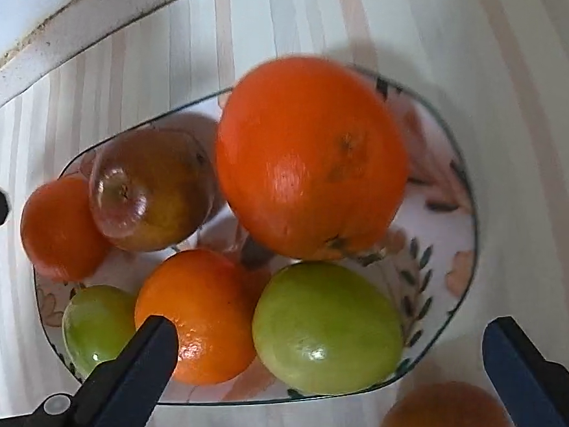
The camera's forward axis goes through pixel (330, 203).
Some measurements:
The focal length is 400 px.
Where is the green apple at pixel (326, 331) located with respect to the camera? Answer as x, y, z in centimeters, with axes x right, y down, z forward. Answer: (-0.1, 4.4, 14.1)
